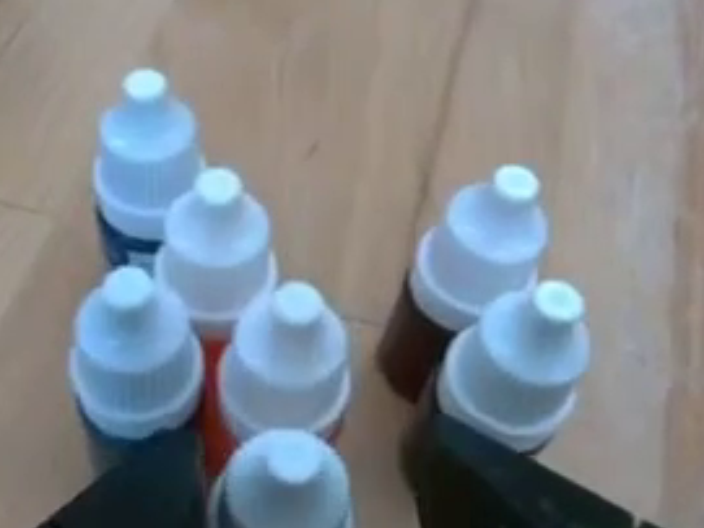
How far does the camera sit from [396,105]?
0.19m

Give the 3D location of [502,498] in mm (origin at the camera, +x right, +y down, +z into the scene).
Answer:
(14, 22, 83)

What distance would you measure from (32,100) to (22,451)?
8.1 cm

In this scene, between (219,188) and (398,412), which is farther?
(398,412)

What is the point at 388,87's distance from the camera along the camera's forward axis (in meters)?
0.19

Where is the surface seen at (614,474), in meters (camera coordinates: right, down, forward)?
(0.043, 0.035, 0.146)

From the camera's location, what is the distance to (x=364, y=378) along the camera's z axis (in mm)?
149

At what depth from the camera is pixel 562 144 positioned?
0.19m

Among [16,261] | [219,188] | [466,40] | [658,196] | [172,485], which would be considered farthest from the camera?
[466,40]

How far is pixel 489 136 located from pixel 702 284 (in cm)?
5.1

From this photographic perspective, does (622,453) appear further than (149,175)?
Yes

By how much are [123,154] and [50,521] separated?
0.06 meters

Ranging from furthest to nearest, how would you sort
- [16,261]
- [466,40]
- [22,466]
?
[466,40]
[16,261]
[22,466]

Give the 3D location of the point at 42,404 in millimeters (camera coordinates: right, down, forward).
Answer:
(-52, 24, 136)

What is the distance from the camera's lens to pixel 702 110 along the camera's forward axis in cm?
20.3

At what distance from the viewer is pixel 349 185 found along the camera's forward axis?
0.17m

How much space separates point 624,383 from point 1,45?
0.15 m

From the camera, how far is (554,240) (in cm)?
17.4

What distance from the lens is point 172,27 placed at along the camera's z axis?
195 mm

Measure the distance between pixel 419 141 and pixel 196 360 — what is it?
9.3 centimetres

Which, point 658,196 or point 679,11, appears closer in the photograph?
point 658,196

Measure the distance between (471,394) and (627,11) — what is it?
0.467ft

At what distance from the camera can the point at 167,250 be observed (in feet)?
0.36
